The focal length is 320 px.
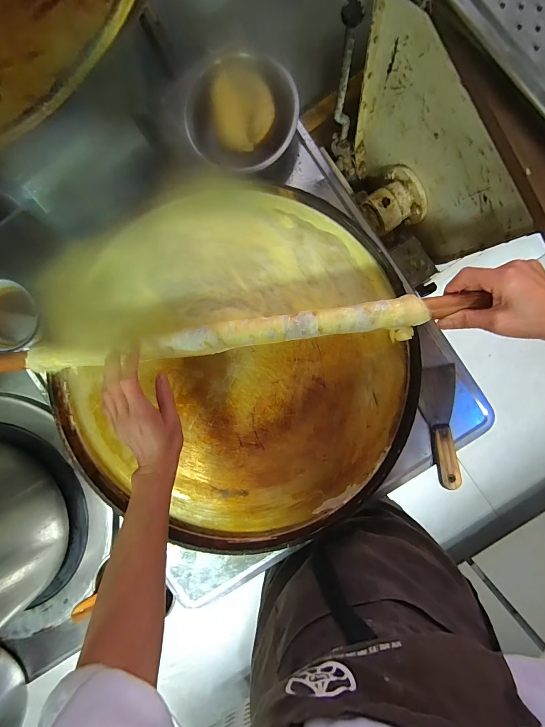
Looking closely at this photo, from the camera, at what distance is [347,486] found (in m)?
0.477

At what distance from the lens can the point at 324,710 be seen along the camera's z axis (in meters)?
0.207

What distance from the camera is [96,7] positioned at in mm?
308

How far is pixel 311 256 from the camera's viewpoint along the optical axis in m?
0.464

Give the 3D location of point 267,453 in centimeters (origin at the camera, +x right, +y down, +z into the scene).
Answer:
(-0.8, 13.6, 48.1)

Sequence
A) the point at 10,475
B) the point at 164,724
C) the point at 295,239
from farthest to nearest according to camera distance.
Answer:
the point at 10,475
the point at 295,239
the point at 164,724

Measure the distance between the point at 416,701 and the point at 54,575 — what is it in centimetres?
77.6

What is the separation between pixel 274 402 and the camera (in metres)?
0.477

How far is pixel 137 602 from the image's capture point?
0.988ft

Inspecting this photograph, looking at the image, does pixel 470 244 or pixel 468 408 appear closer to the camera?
pixel 468 408

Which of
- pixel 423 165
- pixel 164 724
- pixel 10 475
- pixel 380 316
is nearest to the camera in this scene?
pixel 164 724

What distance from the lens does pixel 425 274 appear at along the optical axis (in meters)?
0.646

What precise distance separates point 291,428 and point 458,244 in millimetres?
483

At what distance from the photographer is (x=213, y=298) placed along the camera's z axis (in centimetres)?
48.0

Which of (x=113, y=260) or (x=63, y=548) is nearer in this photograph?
(x=113, y=260)

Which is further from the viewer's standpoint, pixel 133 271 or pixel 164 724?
pixel 133 271

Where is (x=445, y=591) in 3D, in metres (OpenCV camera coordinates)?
(0.231, 0.303, 0.424)

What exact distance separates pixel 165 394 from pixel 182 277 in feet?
0.652

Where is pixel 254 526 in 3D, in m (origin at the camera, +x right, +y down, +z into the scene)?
(-0.028, 0.250, 0.488)

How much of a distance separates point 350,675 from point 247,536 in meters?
0.261

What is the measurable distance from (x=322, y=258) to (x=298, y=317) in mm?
146

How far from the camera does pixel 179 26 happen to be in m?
0.590

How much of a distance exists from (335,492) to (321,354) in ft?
0.683
